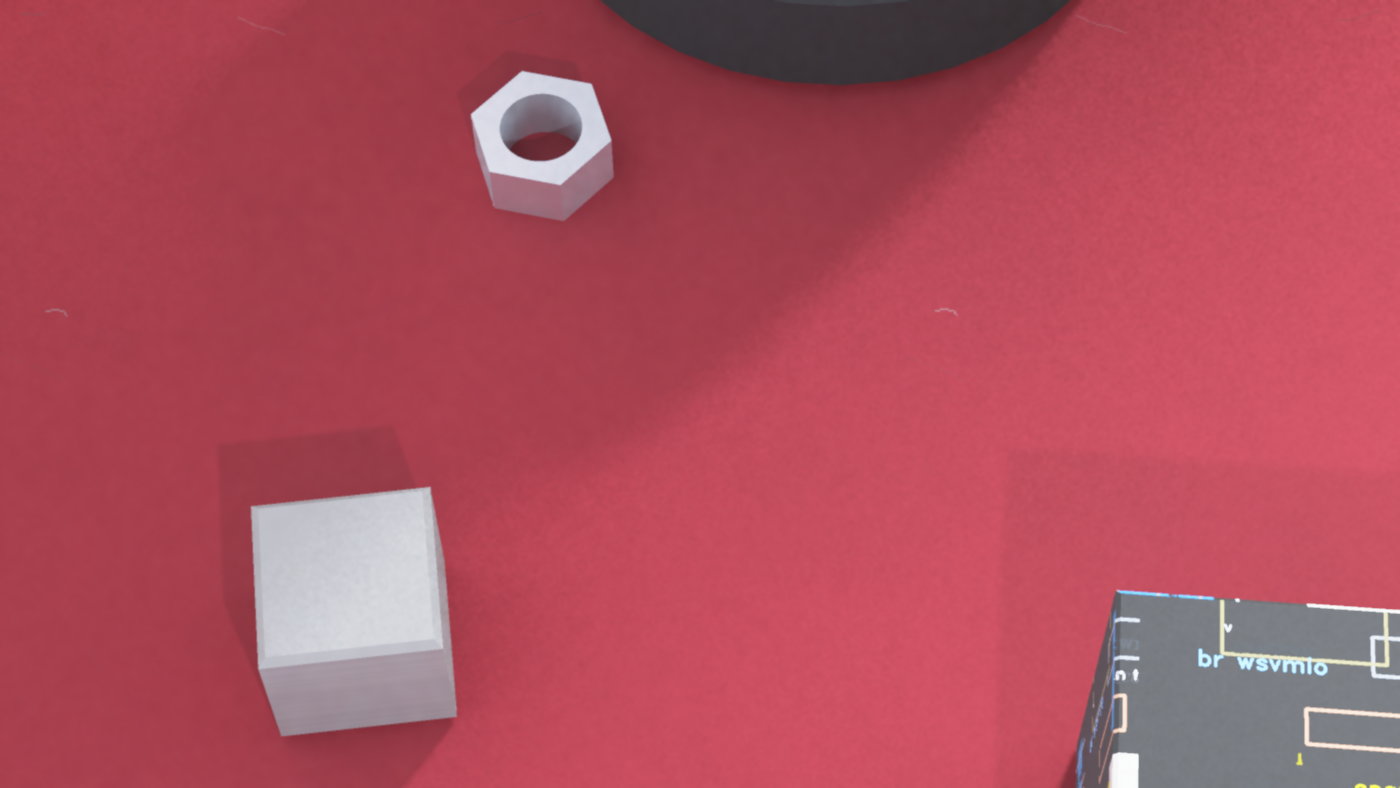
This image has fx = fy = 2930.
Question: What is the direct line distance between the cube at pixel (x=352, y=611) and the spot at (x=403, y=555)? Reply in plain English.
Answer: Straight line: 0.014 metres.

Question: Can you estimate how far the nut at pixel (x=536, y=114) is from the spot at (x=358, y=732)? Reply in plain English.
Answer: The distance is about 0.139 metres.

Question: dist the spot at (x=500, y=786) to the spot at (x=944, y=171)? Reply in plain English.
Answer: It comes to 0.162 metres.

Question: How far does the camera sit from the cube at pixel (x=352, y=611)? Reply in plain English.
Answer: Its depth is about 0.522 metres.

Question: Give me the range from the camera to the spot at (x=500, y=786). Reply in plain English.
Answer: 0.541 metres, roughly.

